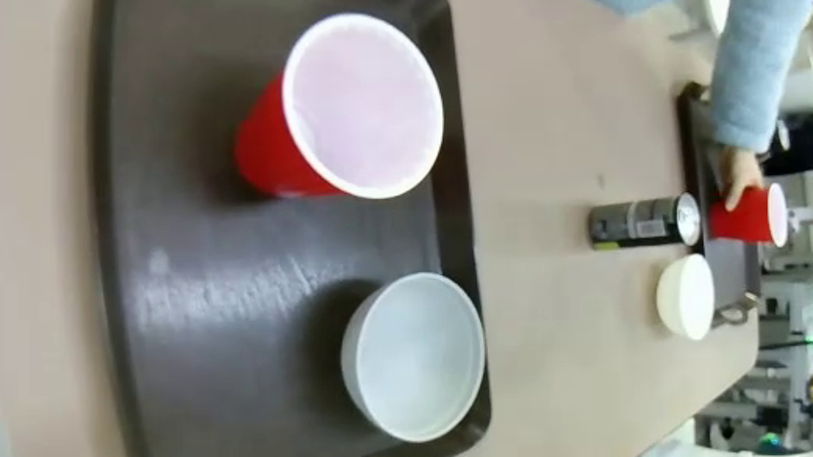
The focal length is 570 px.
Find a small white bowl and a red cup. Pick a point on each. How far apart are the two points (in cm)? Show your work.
Small white bowl: at (685, 295), depth: about 76.3 cm
Red cup: at (759, 221), depth: about 83.7 cm
Gap across the image: about 20.3 cm
Depth gap = 83.7 - 76.3 = 7.4 cm
Total distance = sqrt(gap across the image^2 + depth gap^2) = sqrt(20.3^2 + 7.4^2) = 21.6 cm
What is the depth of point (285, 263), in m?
0.366
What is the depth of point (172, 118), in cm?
29.9
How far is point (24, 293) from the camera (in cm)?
23.8
